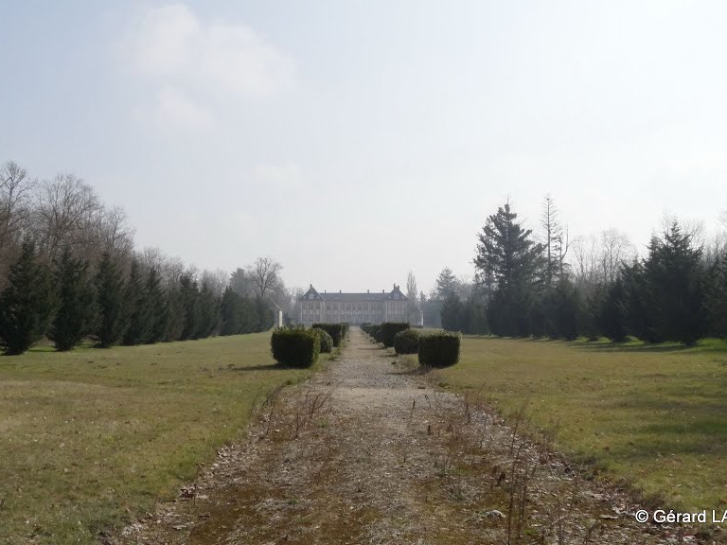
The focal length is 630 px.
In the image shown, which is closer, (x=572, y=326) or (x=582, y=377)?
(x=582, y=377)

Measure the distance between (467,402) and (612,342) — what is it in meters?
37.3

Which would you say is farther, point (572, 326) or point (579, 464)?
point (572, 326)

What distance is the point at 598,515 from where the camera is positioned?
6132mm

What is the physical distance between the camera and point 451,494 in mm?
6654

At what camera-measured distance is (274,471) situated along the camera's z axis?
7.87 meters

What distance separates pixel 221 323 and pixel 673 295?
4762 cm

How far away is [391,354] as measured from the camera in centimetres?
3212

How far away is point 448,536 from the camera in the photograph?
5.40m

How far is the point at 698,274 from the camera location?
38.5 meters

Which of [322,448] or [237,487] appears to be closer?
[237,487]

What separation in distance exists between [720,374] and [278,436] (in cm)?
1516

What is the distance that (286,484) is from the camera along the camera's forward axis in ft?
23.6

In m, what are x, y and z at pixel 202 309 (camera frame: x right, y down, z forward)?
(-15.40, 3.57, 59.02)

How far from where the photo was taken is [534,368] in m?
21.8

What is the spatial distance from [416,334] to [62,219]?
34.3 meters

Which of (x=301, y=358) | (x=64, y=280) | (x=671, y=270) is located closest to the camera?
(x=301, y=358)

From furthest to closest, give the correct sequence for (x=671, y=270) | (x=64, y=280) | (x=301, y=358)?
(x=671, y=270) > (x=64, y=280) > (x=301, y=358)

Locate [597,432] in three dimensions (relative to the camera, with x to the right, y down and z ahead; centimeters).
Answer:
(359, 247, 987)

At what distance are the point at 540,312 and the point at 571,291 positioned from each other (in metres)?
5.08

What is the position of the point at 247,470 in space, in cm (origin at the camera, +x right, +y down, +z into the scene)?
(-150, 256, 802)

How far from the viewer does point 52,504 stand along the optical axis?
5879 millimetres

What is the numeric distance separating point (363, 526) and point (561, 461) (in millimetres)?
3680
